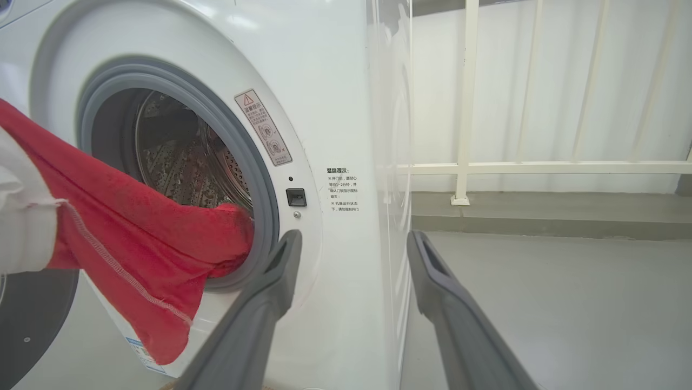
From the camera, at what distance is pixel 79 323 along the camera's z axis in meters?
0.831

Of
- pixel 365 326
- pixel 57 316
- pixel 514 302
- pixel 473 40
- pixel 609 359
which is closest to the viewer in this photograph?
pixel 365 326

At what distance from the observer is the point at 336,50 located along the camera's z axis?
212mm

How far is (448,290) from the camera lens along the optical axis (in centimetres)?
7.5

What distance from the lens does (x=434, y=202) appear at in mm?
1214

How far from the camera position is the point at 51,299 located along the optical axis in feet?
1.291

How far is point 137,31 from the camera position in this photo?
0.893 ft

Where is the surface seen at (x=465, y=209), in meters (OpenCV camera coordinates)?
(0.514, -0.026, 1.122)

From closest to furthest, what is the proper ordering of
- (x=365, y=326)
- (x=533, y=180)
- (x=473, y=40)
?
(x=365, y=326) < (x=473, y=40) < (x=533, y=180)

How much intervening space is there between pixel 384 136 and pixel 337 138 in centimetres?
5.5

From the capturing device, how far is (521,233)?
1021 millimetres

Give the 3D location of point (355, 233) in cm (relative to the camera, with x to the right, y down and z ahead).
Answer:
(1.1, 1.8, 28.1)

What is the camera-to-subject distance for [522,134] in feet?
3.418

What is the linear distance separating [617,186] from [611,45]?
56.1 cm

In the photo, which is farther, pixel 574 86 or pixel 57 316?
pixel 574 86

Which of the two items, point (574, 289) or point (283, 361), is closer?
point (283, 361)

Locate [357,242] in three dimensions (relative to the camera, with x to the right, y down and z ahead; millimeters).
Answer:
(14, 28, 285)

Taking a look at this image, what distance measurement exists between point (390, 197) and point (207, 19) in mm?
247

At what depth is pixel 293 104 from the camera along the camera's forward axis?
0.240 m

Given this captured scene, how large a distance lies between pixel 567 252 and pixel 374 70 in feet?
3.400

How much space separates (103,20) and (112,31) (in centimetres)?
1.5

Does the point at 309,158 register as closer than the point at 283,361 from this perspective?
Yes

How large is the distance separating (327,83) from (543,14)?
45.49 inches
